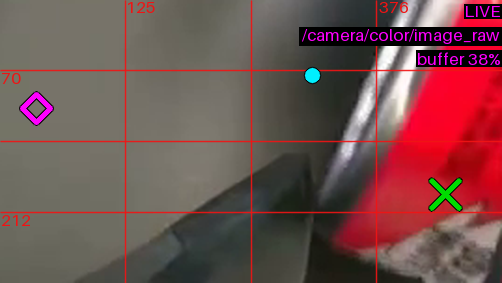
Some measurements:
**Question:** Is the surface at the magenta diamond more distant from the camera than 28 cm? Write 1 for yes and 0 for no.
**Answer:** 0

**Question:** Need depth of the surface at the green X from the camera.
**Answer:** 7.2 cm from the camera.

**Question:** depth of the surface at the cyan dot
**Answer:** The camera is 13.5 cm from the surface at the cyan dot.

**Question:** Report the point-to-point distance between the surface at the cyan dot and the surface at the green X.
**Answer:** My estimate is 6.7 cm.

